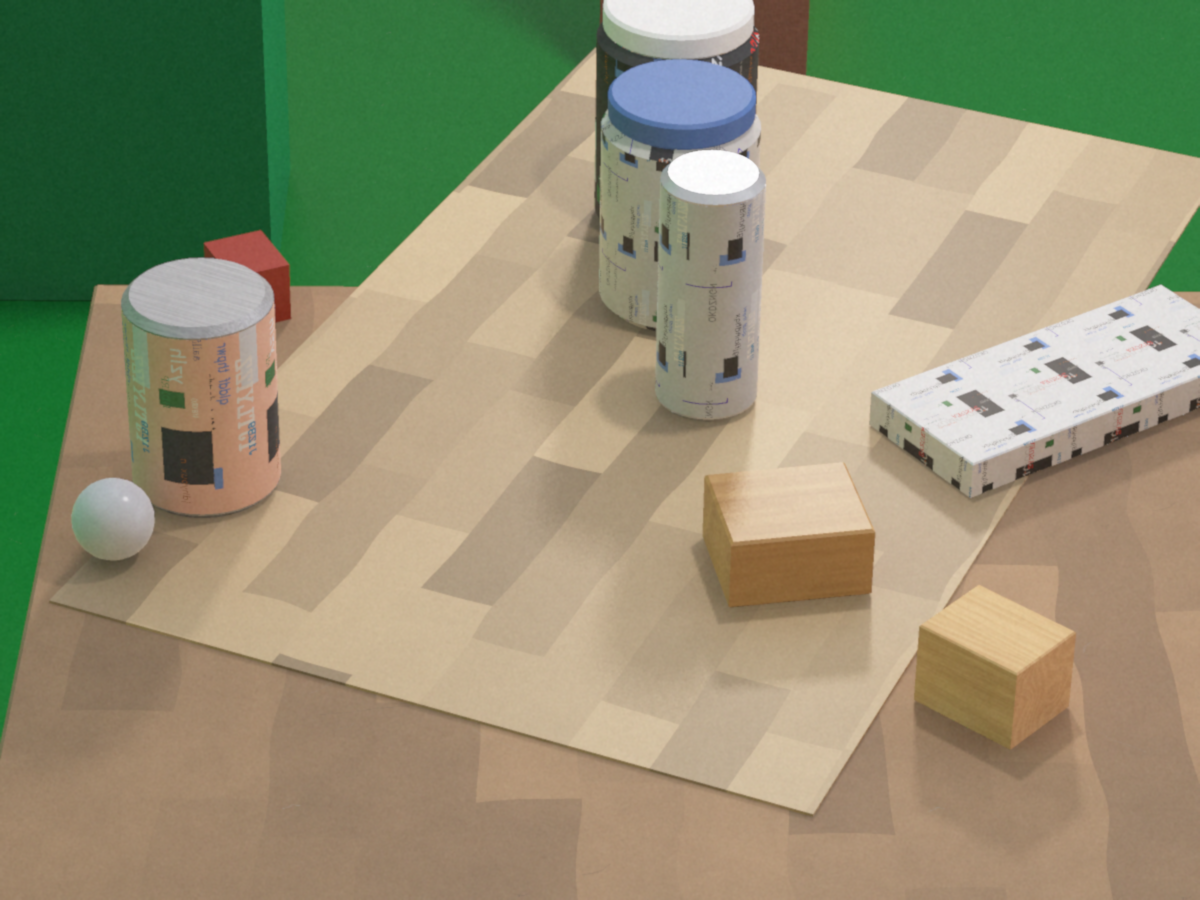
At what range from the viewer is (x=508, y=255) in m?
2.061

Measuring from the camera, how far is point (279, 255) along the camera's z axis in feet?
6.540

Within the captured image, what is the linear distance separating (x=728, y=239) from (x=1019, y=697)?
1.009 ft

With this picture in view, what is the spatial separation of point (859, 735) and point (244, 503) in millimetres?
342

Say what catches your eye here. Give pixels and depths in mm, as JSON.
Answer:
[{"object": "can", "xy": [202, 386], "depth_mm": 1793}]

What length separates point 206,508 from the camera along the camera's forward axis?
1.831 meters

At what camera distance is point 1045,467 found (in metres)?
1.885

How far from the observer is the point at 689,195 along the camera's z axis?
1.849 metres

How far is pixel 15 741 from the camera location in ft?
5.539

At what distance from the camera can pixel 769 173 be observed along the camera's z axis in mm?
2144

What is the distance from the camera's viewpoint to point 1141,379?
1.920 metres

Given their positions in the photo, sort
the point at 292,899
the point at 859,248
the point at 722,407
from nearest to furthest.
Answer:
1. the point at 292,899
2. the point at 722,407
3. the point at 859,248

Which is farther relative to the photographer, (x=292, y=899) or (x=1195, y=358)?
(x=1195, y=358)

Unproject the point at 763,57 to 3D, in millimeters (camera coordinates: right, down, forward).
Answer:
(175, -421, 3996)

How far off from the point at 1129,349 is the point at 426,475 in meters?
0.376

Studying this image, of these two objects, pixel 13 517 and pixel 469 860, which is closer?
pixel 469 860

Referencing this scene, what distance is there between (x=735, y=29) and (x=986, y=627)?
17.68 inches

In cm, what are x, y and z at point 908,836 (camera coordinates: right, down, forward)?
(13.6, 17.0, 163.9)
